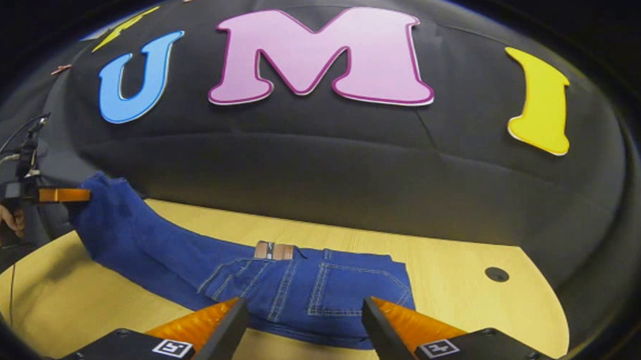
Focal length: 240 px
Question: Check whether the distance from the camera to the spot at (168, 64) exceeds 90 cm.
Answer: No.

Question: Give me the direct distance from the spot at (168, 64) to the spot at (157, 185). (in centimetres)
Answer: Approximately 38.3 cm.

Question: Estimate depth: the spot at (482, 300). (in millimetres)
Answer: About 262 mm from the camera.

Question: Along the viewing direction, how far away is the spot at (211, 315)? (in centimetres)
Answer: Depth: 10.0 cm.

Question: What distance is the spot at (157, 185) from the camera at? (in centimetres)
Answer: It's roughly 53.9 cm from the lens.

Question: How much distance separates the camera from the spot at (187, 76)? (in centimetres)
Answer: 36.5 cm, roughly.

